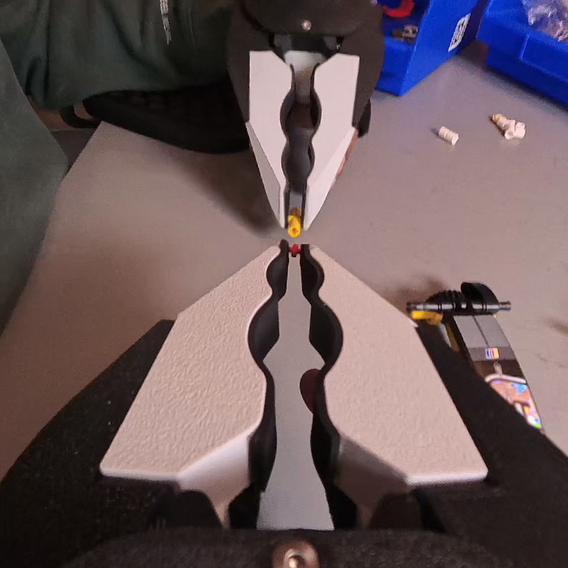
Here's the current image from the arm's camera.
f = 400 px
Say which is nearer to the lens: the yellow connector @ (x=293, y=224) or the table @ (x=466, y=220). -> the yellow connector
How far away from the viewer does the green sleeve @ (x=80, y=14) sit? -> about 30.5 centimetres
Is it the point at (x=94, y=77) or the point at (x=517, y=379) that's farther from the camera? -> the point at (x=94, y=77)
Between the point at (x=69, y=496) and the point at (x=365, y=68), which is further from where the shot was taken? -> the point at (x=365, y=68)
Work out how far the point at (x=385, y=140) is from the camera's viewpoint. -> about 34.7 centimetres
Say the depth of the point at (x=401, y=276). -> about 24.3 centimetres
What's the spatial distance between the point at (x=401, y=276) and the yellow connector @ (x=293, y=224)? -> about 7.3 centimetres
How far away does the point at (x=219, y=464) sit from the point where this was shot? -> about 6.6 centimetres
